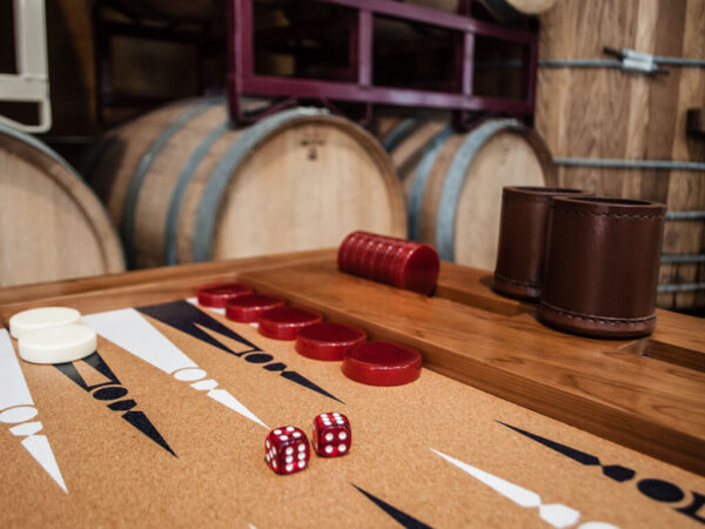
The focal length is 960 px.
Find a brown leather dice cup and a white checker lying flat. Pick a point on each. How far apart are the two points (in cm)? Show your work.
Brown leather dice cup: pixel (602, 266), depth ≈ 51.4 cm
White checker lying flat: pixel (58, 343), depth ≈ 51.8 cm
Gap in the image plane ≈ 29.7 cm
Depth gap = 51.8 - 51.4 = 0.4 cm
Straight-line distance = √(gap in the image plane² + depth gap²) = √(29.7² + 0.4²) = 29.7 cm
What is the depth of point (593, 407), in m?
0.445
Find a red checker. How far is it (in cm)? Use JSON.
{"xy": [382, 363], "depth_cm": 49.9}
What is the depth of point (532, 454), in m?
0.429
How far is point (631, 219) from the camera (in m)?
0.506
